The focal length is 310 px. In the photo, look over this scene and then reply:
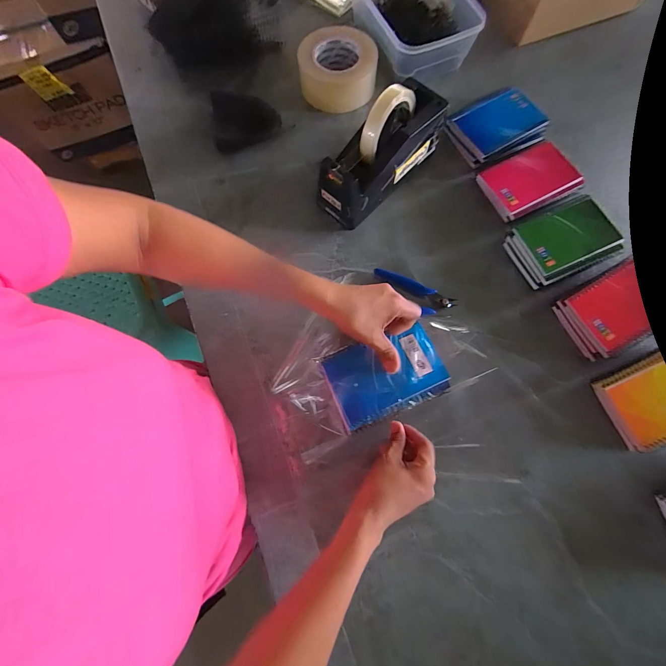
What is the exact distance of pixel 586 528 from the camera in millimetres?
362

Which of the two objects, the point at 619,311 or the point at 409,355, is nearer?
the point at 409,355

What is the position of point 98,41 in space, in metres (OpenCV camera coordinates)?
(-0.828, -1.031, 1.089)

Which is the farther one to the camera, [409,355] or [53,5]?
[53,5]

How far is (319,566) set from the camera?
286mm

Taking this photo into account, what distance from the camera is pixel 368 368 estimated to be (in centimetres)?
35.4

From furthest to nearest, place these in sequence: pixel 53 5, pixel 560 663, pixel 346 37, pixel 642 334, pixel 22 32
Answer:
1. pixel 22 32
2. pixel 53 5
3. pixel 346 37
4. pixel 642 334
5. pixel 560 663

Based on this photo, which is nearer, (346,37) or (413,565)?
(413,565)

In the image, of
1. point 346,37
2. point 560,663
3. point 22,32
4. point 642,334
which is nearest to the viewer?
point 560,663

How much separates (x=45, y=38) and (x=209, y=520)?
1.925 meters

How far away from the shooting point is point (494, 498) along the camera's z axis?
377mm

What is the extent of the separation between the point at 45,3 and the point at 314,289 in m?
1.545

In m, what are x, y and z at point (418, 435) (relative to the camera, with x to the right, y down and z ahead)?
(0.100, 0.119, 0.360)

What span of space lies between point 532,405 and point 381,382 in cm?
22.0

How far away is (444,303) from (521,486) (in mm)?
249

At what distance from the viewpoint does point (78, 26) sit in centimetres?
105.6

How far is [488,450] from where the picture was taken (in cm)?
39.0

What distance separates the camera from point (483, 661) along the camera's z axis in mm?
336

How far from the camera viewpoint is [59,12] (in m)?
1.026

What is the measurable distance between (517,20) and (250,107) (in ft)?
1.768

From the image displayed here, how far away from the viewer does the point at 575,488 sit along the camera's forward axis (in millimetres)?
373

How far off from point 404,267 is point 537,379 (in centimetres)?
23.9

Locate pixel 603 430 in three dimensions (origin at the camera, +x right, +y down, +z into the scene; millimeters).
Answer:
(344, 125, 391)
